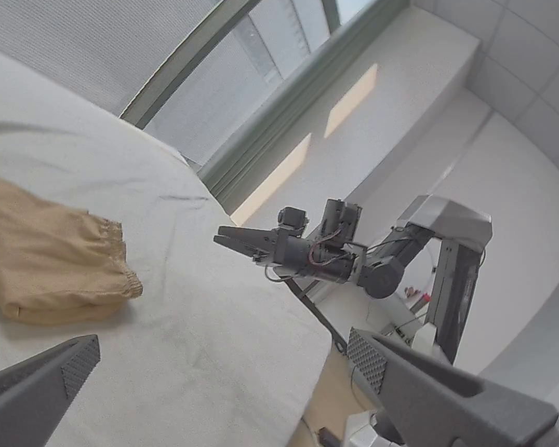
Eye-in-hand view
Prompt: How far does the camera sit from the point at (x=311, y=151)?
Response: 227 cm

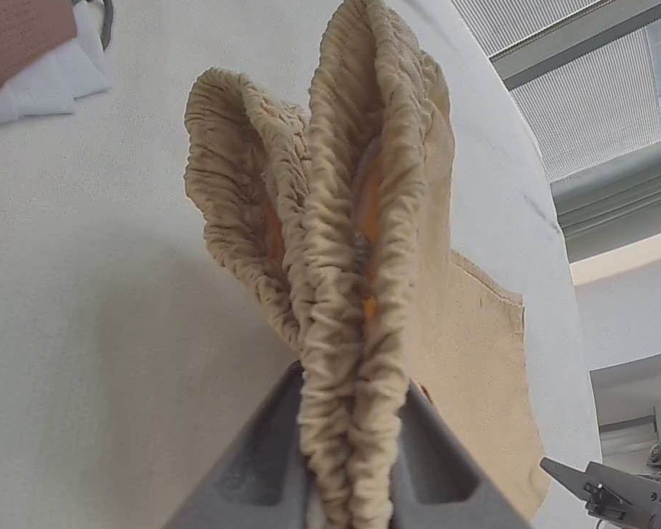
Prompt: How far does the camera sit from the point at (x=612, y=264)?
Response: 176 cm

